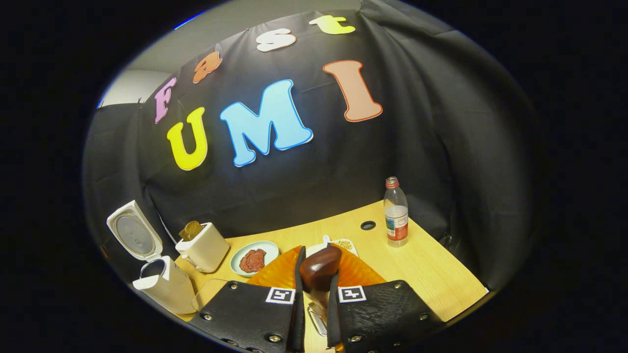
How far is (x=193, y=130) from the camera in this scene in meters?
0.559

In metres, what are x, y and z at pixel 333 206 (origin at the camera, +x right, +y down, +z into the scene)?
(0.074, 0.127, 0.633)

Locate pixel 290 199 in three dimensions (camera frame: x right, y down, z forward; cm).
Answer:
(-10.2, 9.4, 62.8)

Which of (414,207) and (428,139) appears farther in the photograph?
(414,207)

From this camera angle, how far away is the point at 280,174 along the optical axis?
595mm

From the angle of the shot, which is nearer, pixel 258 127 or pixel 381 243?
pixel 381 243

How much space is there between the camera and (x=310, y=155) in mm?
566

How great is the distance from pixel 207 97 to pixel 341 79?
2.001 feet

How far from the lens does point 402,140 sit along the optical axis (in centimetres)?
53.7

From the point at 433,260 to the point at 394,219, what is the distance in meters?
0.179

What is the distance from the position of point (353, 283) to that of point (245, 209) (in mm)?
672

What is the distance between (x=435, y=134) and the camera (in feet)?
1.464

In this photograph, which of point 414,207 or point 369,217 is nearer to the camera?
point 369,217

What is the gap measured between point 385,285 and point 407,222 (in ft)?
1.141

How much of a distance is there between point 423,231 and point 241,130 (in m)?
0.766

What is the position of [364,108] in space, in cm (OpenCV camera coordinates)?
(17.9, -29.3, 49.6)

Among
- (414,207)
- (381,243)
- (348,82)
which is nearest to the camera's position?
(381,243)

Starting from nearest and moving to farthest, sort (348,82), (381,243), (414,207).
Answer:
(381,243)
(348,82)
(414,207)

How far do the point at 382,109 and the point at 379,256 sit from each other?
22.15 inches

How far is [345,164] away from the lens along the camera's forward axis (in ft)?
1.886

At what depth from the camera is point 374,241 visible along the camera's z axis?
425 millimetres

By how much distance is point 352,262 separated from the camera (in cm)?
10.5

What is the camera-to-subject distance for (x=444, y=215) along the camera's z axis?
526mm
